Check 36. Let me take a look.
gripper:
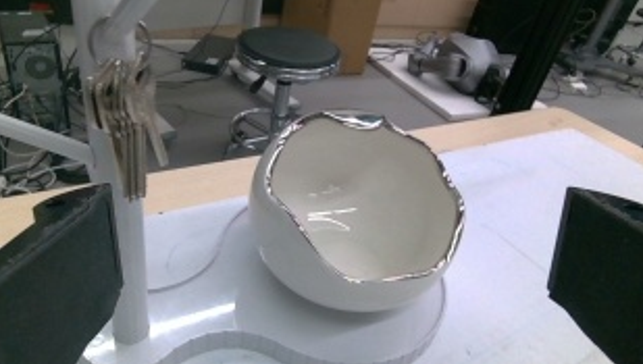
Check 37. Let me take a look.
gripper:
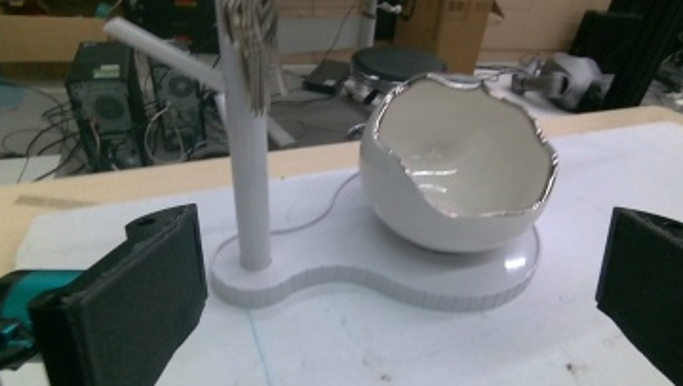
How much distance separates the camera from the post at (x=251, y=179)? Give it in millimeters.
234mm

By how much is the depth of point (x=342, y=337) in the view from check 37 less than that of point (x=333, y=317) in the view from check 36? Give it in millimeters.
44mm

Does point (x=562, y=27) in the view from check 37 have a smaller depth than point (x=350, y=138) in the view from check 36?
nope

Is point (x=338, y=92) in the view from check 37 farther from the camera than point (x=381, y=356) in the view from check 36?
yep

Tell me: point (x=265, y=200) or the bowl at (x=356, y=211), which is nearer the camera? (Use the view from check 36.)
point (x=265, y=200)

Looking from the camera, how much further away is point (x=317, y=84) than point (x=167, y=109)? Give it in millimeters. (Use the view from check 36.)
463mm

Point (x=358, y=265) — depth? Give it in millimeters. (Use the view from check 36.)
332mm

